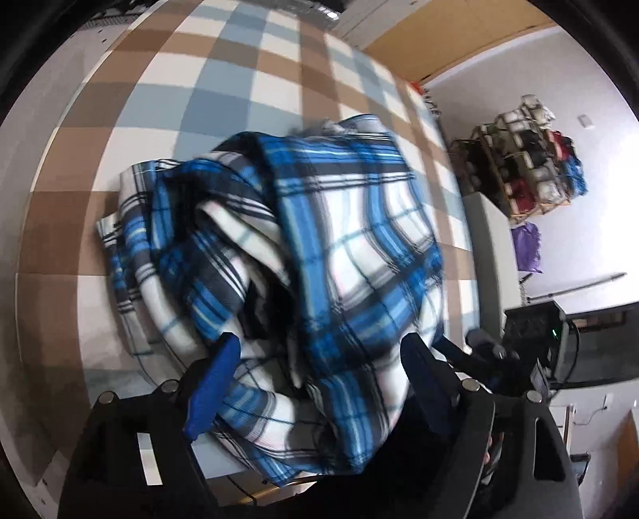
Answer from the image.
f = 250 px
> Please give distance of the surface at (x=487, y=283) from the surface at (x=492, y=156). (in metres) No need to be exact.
1.29 metres
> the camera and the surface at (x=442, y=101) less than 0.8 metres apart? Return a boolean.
false
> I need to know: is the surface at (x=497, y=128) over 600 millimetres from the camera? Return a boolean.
true
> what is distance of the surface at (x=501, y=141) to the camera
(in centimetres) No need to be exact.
110 centimetres
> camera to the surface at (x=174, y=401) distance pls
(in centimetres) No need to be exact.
6 centimetres
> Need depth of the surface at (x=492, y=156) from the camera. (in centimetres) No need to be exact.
116 centimetres
